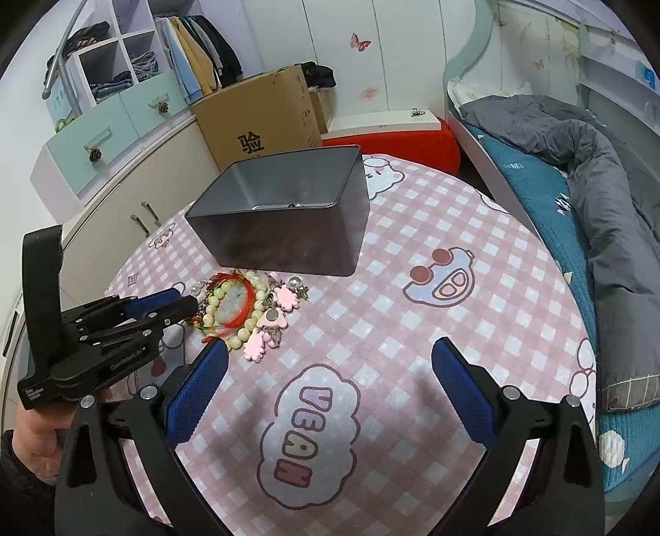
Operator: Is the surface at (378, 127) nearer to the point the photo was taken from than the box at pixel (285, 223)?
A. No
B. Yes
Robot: A.
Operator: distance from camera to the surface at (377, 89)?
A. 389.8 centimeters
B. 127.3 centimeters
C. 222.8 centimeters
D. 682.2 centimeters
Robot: B.
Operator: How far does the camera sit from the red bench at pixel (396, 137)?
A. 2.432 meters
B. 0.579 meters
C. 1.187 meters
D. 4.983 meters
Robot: C.
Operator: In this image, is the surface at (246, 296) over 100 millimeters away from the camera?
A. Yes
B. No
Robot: A.
